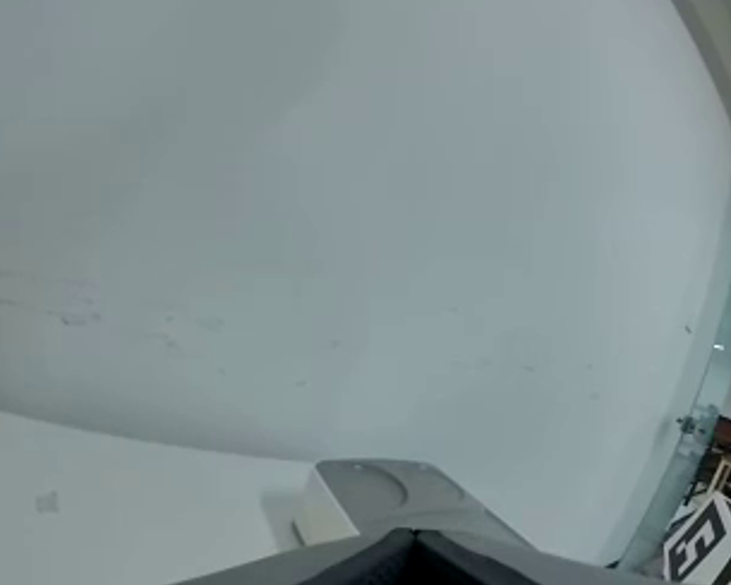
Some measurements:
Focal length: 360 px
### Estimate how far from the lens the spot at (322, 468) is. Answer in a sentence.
The spot at (322, 468) is at a depth of 14.5 inches.

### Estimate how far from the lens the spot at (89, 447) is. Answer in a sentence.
The spot at (89, 447) is at a depth of 14.6 inches.

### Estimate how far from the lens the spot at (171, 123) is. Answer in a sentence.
The spot at (171, 123) is at a depth of 18.5 inches.

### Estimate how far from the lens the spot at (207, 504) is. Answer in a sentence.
The spot at (207, 504) is at a depth of 13.8 inches.

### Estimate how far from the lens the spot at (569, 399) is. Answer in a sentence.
The spot at (569, 399) is at a depth of 34.9 inches.

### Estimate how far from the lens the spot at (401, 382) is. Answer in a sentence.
The spot at (401, 382) is at a depth of 26.1 inches.

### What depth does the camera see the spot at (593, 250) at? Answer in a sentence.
The spot at (593, 250) appears at a camera distance of 33.1 inches.

